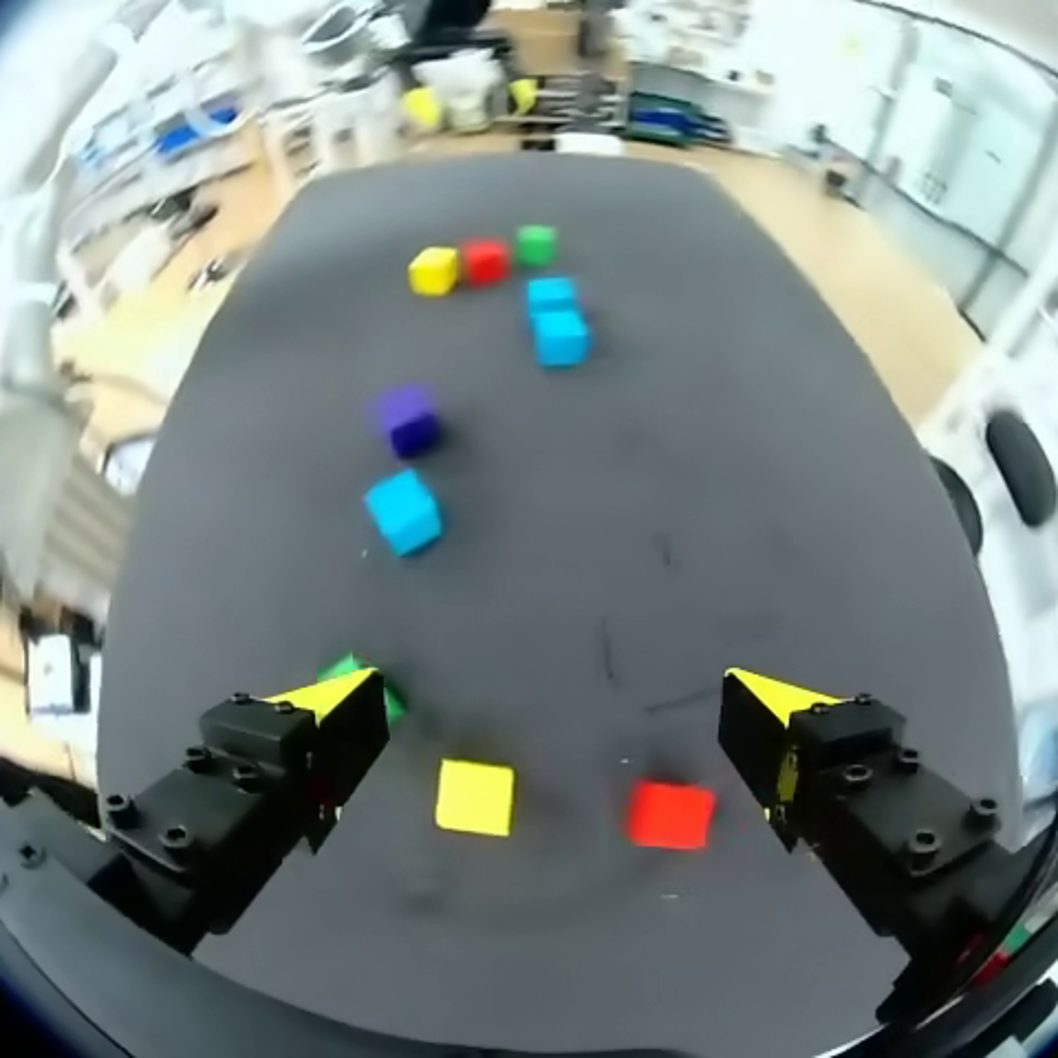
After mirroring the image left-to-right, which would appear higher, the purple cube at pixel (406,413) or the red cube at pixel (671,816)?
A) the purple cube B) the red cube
A

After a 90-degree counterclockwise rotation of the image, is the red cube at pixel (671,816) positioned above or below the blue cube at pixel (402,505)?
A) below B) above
B

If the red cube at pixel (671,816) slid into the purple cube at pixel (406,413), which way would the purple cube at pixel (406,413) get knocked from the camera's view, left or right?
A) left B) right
A

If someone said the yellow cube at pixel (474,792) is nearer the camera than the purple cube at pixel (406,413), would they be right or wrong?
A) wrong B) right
B

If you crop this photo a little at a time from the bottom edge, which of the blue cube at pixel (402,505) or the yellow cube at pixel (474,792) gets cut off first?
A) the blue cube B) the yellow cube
B

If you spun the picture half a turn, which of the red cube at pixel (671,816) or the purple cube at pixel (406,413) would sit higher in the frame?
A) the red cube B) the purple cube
A

